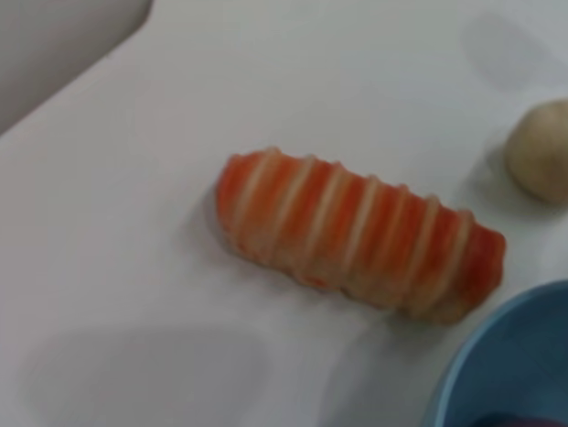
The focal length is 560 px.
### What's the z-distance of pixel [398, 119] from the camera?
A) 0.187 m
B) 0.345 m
B

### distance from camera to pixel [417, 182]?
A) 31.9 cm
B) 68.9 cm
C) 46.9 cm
A

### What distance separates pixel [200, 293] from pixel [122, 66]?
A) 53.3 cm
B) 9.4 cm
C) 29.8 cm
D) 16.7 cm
D

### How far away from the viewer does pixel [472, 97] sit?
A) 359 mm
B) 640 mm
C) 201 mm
A

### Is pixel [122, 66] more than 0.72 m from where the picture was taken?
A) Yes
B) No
B

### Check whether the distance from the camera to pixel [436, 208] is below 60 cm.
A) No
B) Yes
B

